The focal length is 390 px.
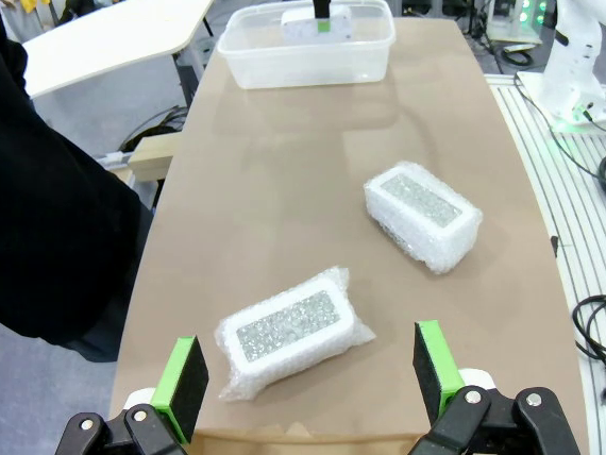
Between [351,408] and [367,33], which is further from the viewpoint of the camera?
[367,33]

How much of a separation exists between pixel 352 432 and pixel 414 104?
0.545 metres

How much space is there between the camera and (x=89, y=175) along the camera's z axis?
64.1cm

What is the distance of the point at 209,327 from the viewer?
47.1 centimetres

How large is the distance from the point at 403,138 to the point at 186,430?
57.7 cm

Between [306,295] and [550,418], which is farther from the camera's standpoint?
[306,295]

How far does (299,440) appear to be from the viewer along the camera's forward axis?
375 mm

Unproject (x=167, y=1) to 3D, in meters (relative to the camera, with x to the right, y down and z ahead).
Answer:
(-0.475, -0.793, 1.139)

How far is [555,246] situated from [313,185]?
0.445 metres

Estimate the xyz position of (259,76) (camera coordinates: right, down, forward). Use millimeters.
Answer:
(-82, -288, 694)

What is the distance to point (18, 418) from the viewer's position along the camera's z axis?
50.63 inches

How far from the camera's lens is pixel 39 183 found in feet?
1.593

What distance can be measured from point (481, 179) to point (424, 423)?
366 mm

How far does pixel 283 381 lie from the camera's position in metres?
0.424

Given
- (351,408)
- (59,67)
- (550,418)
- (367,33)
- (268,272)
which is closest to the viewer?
(550,418)

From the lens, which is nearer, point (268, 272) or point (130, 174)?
point (268, 272)

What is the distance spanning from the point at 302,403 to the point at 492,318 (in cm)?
25.2

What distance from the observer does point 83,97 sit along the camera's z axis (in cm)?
256.7

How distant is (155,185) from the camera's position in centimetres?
178.7

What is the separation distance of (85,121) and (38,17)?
1.831 meters

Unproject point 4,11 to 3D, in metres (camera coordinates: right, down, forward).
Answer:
(-2.698, -1.966, 2.323)

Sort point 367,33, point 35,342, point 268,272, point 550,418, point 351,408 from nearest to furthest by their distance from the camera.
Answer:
point 550,418, point 351,408, point 268,272, point 367,33, point 35,342

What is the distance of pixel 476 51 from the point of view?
2220 millimetres
